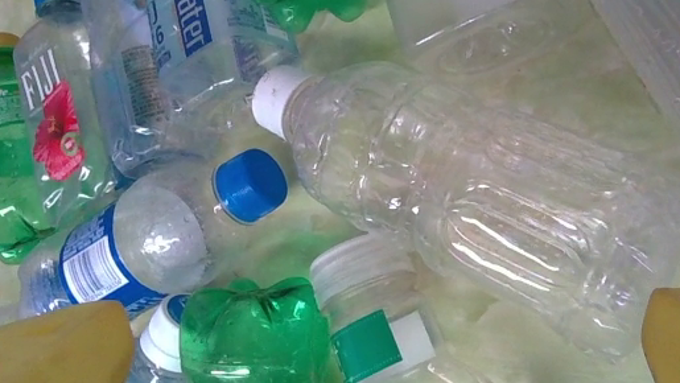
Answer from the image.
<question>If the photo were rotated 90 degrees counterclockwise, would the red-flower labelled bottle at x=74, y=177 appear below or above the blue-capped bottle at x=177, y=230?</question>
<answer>below</answer>
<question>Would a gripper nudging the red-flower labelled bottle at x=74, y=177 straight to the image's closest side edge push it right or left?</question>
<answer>left</answer>
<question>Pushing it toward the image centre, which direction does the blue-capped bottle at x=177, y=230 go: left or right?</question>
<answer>right</answer>
